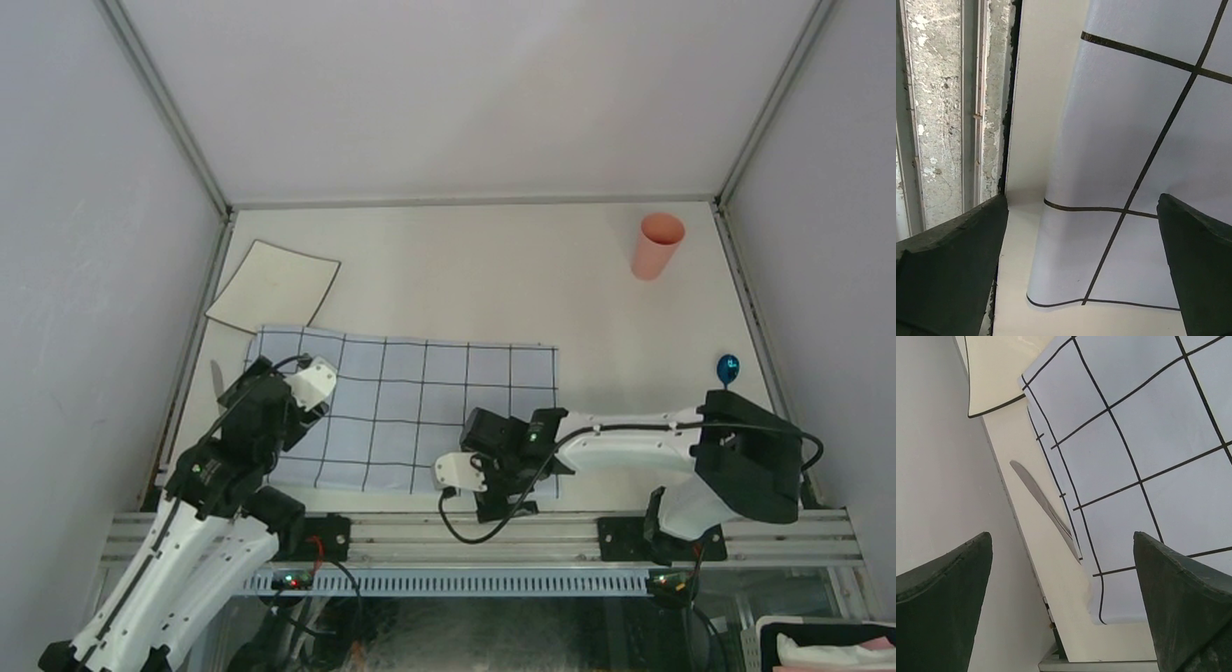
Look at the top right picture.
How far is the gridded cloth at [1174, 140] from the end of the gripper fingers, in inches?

2.3 inches

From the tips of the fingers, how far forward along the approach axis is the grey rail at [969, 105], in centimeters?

1.8 centimeters

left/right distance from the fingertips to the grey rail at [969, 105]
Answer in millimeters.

left: 50 millimeters

